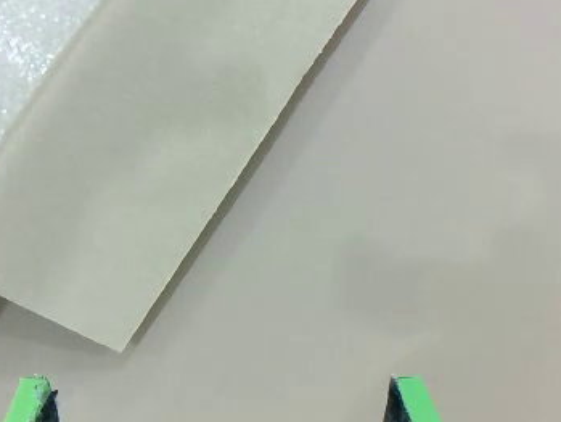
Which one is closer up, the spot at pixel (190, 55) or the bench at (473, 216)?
The spot at pixel (190, 55).
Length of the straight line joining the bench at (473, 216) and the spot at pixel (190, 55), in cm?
21.0 centimeters.
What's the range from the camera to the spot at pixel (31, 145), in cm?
25.7 centimeters.
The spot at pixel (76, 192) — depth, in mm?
279 millimeters.
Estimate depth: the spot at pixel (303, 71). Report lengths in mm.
340 millimeters.
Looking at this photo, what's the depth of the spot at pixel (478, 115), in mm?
384 millimeters.
